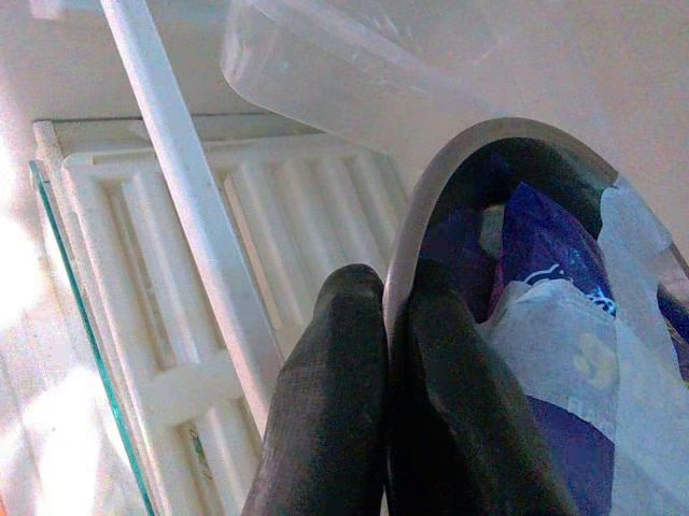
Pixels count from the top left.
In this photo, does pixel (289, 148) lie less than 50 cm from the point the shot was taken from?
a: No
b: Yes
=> b
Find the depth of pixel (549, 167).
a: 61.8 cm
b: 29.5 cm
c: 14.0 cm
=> c
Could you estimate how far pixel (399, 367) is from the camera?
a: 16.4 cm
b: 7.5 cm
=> b
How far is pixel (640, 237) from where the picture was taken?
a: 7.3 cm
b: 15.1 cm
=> b
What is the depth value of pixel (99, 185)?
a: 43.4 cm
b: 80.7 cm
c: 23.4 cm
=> c
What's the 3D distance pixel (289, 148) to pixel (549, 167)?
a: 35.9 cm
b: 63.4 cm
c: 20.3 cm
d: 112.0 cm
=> c
